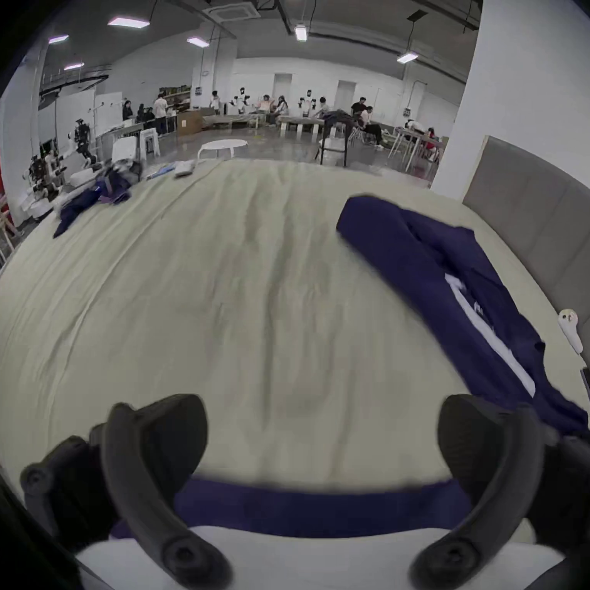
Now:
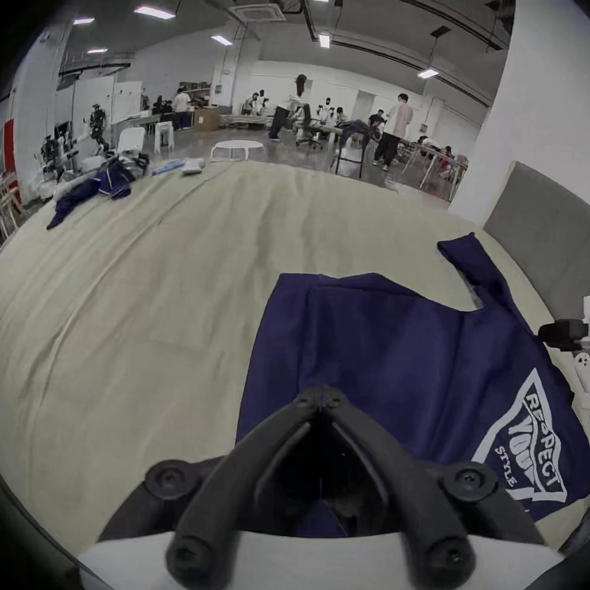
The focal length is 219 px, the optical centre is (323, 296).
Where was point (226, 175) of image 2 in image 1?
[216, 173]
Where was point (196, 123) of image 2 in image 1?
[179, 127]
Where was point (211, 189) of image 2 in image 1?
[204, 186]
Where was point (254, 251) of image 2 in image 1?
[244, 230]
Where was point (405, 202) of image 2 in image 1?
[383, 183]
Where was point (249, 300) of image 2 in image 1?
[243, 265]
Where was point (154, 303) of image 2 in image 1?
[165, 275]
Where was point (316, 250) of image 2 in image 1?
[295, 225]
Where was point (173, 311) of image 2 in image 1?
[182, 278]
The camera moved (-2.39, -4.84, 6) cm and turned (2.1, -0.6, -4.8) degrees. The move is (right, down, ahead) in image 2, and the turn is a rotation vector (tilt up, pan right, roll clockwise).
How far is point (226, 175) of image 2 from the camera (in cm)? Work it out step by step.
Same point in image 1: (216, 173)
Lens distortion: too large to triangulate
Estimated depth ~ 54.0 cm
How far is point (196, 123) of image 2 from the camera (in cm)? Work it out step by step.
Same point in image 1: (179, 127)
Lens distortion: too large to triangulate
Estimated depth ~ 464.6 cm
